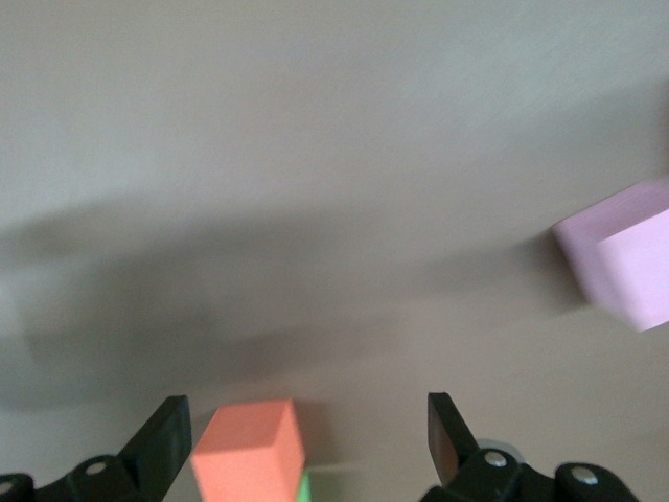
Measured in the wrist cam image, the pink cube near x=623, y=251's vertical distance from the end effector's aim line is 53 mm up.
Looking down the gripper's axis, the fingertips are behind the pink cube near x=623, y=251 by 64 mm.
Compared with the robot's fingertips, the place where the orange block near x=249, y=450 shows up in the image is lower.
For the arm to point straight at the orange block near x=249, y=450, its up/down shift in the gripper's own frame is 86 mm down.
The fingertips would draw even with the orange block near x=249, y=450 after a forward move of 100 mm.
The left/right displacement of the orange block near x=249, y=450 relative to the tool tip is 48 mm left.
